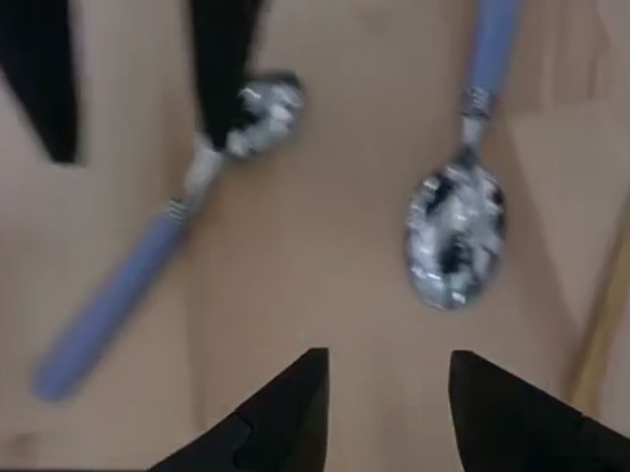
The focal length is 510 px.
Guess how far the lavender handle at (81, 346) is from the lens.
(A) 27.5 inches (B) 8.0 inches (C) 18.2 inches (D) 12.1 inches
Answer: (B) 8.0 inches
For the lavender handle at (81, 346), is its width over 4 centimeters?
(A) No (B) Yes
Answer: (A) No
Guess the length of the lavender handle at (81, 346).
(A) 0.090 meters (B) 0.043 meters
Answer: (A) 0.090 meters
